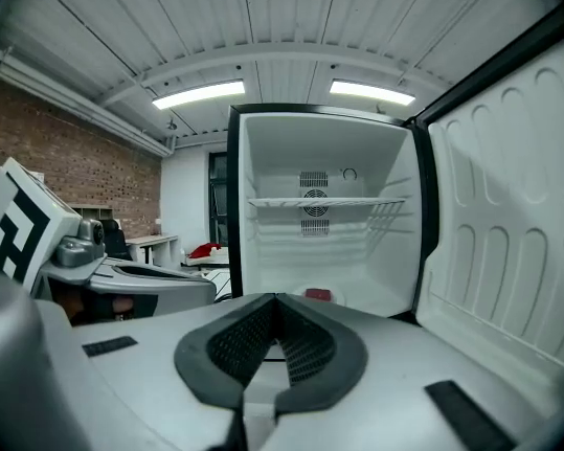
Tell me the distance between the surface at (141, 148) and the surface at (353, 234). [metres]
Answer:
3.876 metres.
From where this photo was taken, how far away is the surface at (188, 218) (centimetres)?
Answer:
302.9 centimetres.
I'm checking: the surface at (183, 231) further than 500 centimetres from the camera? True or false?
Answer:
False.
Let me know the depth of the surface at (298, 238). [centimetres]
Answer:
47.6 centimetres.
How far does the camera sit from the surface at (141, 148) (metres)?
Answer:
2.313 metres.
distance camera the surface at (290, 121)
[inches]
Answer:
10.5 inches.
